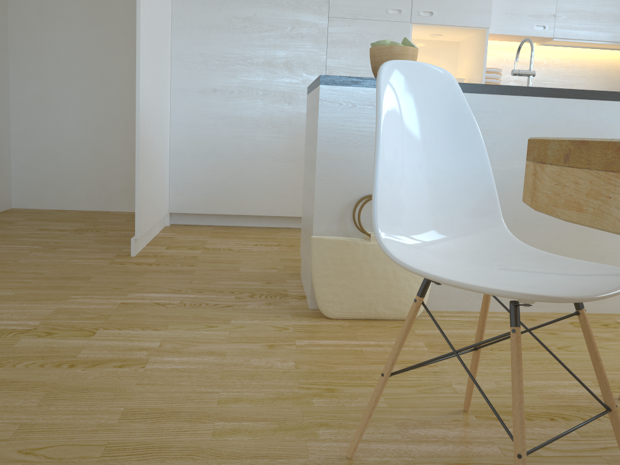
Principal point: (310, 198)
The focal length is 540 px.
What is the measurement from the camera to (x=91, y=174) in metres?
4.41

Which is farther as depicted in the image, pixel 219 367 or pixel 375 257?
pixel 375 257

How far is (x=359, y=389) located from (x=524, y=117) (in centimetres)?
132

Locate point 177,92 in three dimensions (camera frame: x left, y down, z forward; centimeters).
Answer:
(94, -75, 380)

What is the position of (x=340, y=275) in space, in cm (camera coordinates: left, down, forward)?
(-12, 29, 207)

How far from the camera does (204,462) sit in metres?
1.16

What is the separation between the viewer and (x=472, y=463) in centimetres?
121

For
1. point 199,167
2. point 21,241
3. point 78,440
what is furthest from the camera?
point 199,167

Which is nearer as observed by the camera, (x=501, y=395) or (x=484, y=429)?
(x=484, y=429)

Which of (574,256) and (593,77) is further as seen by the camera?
(593,77)

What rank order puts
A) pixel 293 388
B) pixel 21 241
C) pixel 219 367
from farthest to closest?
pixel 21 241 → pixel 219 367 → pixel 293 388

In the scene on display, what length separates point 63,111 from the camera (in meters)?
4.32

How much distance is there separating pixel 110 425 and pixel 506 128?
1.78 meters

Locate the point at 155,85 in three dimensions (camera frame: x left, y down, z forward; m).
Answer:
(0.94, -0.69, 3.27)

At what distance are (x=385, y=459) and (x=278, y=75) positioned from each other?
3.05 m

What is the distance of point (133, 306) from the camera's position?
2.15 m

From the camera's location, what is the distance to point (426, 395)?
4.98 ft

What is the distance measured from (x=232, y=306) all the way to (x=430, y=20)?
2.70m

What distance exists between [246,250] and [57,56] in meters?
2.42

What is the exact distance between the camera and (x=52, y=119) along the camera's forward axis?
433cm

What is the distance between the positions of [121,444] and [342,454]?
502 mm

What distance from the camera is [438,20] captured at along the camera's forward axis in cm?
390

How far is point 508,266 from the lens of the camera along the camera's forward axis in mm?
1176
